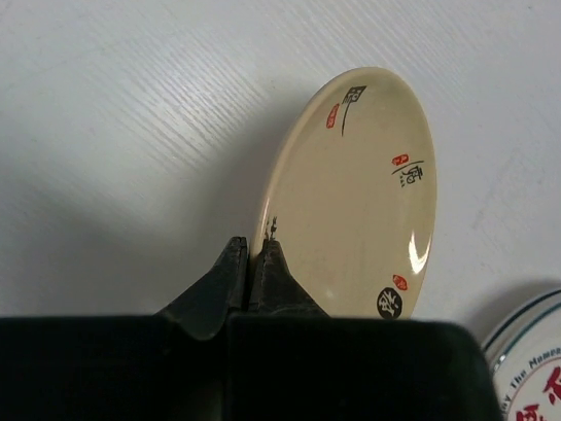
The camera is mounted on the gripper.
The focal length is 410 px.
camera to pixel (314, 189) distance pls 0.181m
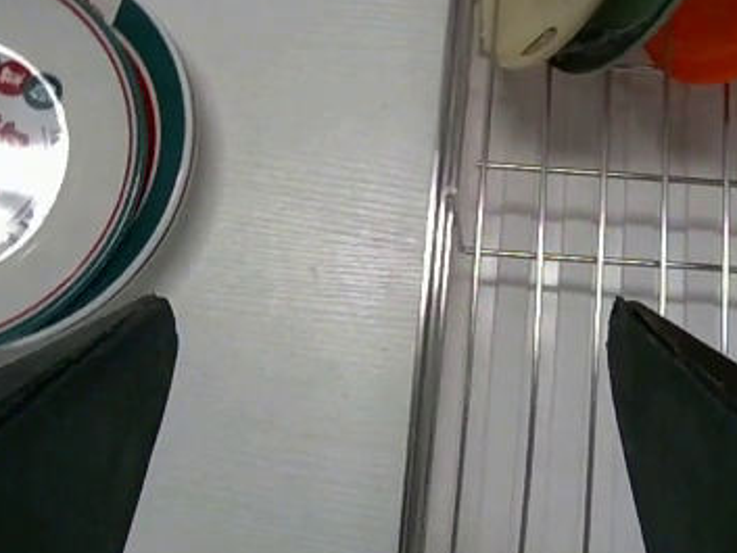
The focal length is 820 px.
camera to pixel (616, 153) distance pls 0.374m
